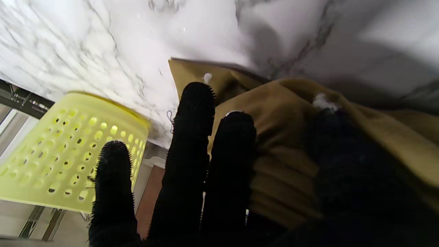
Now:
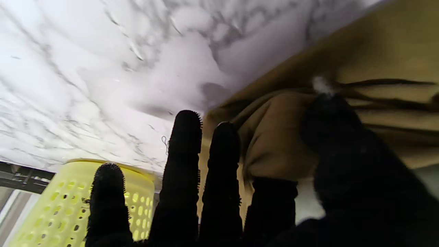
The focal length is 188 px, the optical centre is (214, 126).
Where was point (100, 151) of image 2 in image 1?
[104, 87]
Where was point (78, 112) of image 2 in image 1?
[92, 42]
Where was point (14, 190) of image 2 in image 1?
[12, 109]
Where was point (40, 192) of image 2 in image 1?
[38, 117]
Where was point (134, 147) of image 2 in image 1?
[138, 90]
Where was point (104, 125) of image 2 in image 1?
[114, 61]
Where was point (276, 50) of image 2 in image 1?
[295, 22]
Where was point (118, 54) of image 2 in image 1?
out of view
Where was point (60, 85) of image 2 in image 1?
[82, 10]
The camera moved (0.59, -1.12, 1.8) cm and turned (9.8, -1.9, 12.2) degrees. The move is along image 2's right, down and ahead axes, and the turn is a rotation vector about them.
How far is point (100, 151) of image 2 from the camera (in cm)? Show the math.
Match in image 1: (104, 87)
Lens distortion: small
Corrected for the turn = (104, 87) rotated by (-9.8, 1.9, -12.2) degrees = (111, 142)
Shift in x = 111 − 100 = 11 px
Pixels from centre = 111 − 214 = -103 px
Depth = (focal length × move right − pixels from centre × move ahead) / shift = (188 × 0.59 − (-103) × 1.8) / 11 = (110.92 − (-185.4)) / 11 = 296.32 / 11 = 26.9 cm
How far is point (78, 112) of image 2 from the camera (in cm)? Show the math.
Match in image 1: (92, 42)
Lens distortion: small
Corrected for the turn = (92, 42) rotated by (-9.8, 1.9, -12.2) degrees = (95, 104)
Shift in x = 95 − 78 = 17 px
Pixels from centre = 95 − 214 = -119 px
Depth = (focal length × move right − pixels from centre × move ahead) / shift = (188 × 0.59 − (-119) × 1.8) / 17 = (110.92 − (-214.2)) / 17 = 325.12 / 17 = 19.1 cm
